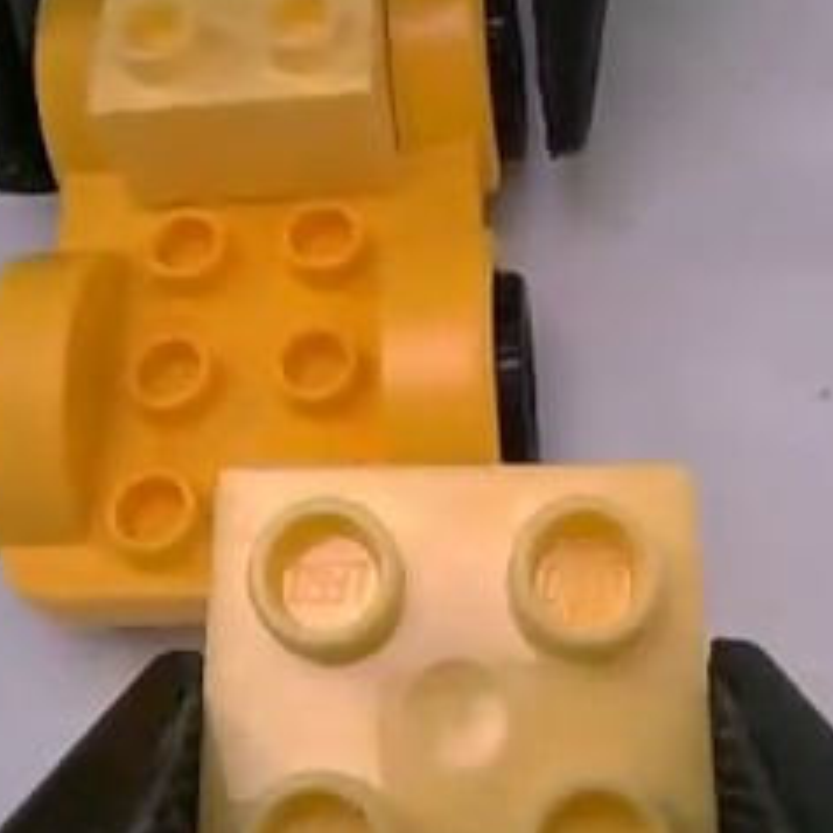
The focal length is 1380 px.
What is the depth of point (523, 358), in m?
0.148
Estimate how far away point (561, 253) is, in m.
0.176
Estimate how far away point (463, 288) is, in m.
0.143
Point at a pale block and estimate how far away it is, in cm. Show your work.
Pixel: (243, 33)
Opposite edges: (99, 42), (382, 29)
Size in the image = sqrt((382 - 99)^2 + (42 - 29)^2) = 283 px
Physical size: about 3.1 cm
Distance = focal length * physical size / size in the image = 1380 * 3.1 / 283 = 15.1 cm
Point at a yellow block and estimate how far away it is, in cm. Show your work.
Pixel: (456, 764)
Opposite edges: (204, 754), (712, 754)
Size in the image = 712 - 204 = 508 px
Physical size: about 3.1 cm
Distance = focal length * physical size / size in the image = 1380 * 3.1 / 508 = 8.4 cm
